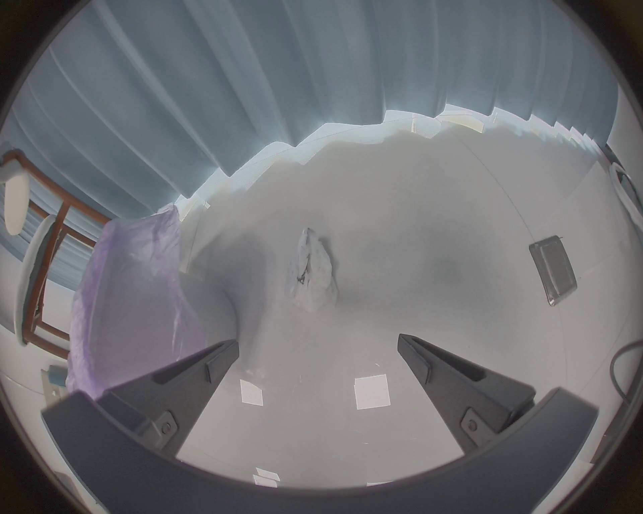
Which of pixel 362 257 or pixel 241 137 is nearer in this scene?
pixel 362 257

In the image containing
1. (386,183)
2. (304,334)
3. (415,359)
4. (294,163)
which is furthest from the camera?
(294,163)

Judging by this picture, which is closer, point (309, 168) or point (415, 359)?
point (415, 359)

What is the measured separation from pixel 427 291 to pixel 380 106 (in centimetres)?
44.5

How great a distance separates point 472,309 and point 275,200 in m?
0.435

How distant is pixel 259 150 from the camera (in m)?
0.478

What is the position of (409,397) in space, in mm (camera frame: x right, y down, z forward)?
(111, 176, 166)

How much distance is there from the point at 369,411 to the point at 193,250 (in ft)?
1.802

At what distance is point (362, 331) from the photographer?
22.5 centimetres

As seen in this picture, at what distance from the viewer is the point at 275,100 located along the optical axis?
308 mm

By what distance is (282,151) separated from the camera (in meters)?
0.491

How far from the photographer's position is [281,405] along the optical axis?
208 millimetres

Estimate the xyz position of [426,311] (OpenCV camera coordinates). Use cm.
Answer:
(14.2, 7.2, 20.7)

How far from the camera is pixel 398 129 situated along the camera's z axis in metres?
0.381

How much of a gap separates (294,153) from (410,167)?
33.1 cm

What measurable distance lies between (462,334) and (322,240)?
0.264 meters

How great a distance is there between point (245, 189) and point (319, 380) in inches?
19.55

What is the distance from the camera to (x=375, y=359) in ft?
0.662

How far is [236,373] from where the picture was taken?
25.2cm

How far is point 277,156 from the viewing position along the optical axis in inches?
19.21

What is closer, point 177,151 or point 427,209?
point 427,209

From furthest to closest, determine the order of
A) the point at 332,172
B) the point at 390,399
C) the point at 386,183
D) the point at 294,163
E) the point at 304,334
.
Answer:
1. the point at 294,163
2. the point at 332,172
3. the point at 386,183
4. the point at 304,334
5. the point at 390,399

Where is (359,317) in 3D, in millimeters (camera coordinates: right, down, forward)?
(55, 84, 235)
